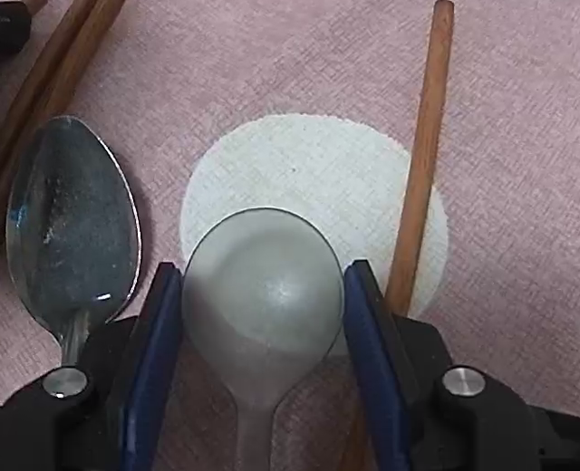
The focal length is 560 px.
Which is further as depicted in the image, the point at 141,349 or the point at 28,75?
the point at 28,75

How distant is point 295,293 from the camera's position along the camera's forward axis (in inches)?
4.99

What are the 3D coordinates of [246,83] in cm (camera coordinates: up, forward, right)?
(4.7, 16.8, -1.4)

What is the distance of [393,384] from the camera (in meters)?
0.086

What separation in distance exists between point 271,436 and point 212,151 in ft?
0.263

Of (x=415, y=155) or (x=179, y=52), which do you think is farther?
(x=179, y=52)

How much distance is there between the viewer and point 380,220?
145mm

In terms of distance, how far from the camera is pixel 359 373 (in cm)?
10.5

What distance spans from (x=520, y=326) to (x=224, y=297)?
0.238 ft

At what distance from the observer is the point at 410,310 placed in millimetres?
133

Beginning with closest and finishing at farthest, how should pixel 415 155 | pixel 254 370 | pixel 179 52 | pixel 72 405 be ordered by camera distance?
1. pixel 72 405
2. pixel 254 370
3. pixel 415 155
4. pixel 179 52

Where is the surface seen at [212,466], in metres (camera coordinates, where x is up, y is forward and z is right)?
(-0.052, 0.116, -0.016)

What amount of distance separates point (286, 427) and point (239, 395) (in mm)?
13

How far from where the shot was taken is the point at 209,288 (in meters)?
0.128

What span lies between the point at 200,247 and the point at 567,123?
118mm

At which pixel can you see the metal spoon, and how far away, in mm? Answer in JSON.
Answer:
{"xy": [72, 226], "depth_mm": 130}

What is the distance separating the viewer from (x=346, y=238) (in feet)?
0.468

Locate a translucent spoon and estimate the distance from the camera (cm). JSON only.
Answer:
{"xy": [263, 290], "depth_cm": 12.7}

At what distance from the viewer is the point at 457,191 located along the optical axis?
0.148 meters
